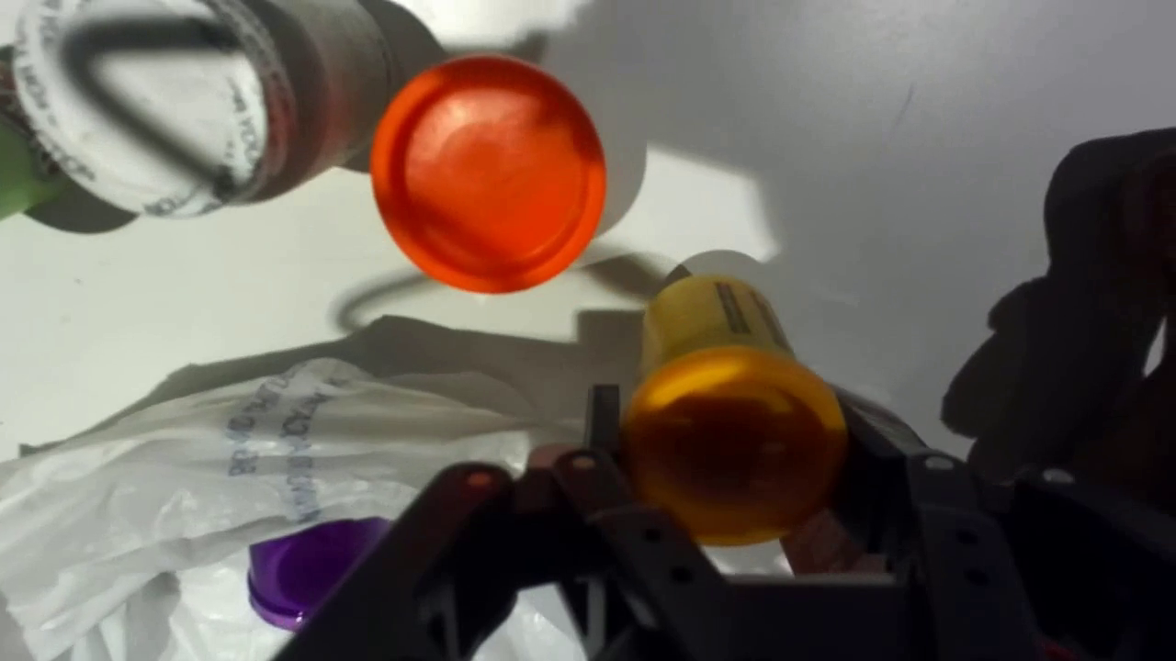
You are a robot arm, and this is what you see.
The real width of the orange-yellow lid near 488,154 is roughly 51 mm.
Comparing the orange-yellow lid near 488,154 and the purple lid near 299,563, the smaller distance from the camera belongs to the orange-yellow lid.
